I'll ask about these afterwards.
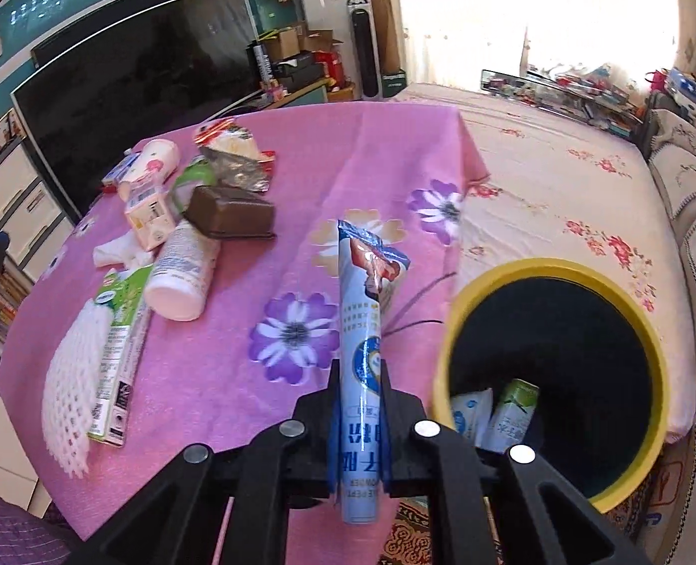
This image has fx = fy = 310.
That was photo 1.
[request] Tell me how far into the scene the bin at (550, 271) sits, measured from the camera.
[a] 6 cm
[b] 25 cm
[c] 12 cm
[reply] b
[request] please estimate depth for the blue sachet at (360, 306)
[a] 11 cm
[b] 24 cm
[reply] a
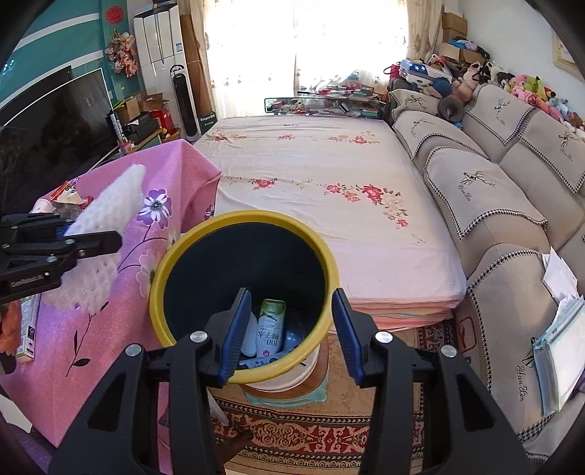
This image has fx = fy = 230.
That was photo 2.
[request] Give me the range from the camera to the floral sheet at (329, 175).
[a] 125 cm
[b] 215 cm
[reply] a
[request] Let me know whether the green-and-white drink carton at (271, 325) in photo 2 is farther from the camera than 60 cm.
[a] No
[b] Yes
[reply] a
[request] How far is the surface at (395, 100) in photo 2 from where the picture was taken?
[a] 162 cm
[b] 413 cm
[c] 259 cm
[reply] a
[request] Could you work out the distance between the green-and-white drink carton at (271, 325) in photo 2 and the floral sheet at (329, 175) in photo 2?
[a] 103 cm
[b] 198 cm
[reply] a
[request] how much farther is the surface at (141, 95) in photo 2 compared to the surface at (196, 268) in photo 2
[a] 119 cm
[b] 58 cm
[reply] a
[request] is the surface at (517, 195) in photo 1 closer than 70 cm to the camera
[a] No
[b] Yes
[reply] a
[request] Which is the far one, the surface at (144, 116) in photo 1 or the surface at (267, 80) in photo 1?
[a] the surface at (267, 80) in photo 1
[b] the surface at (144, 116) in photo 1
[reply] a
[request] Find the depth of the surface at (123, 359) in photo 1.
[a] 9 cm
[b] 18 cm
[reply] b
